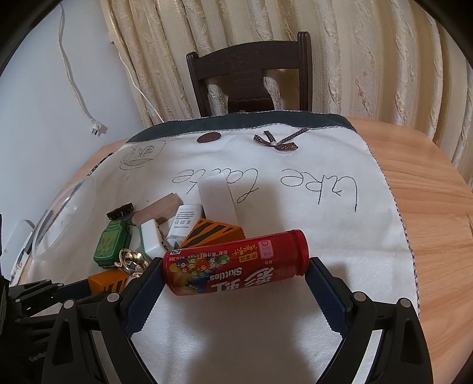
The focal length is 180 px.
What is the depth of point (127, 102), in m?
0.68
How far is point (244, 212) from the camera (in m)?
0.19
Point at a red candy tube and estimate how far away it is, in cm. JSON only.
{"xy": [245, 263], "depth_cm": 9.9}
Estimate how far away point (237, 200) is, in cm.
20.2
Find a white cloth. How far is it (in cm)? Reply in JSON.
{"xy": [265, 333], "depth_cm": 10.4}
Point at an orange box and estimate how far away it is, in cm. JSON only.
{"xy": [112, 280], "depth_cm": 13.5}
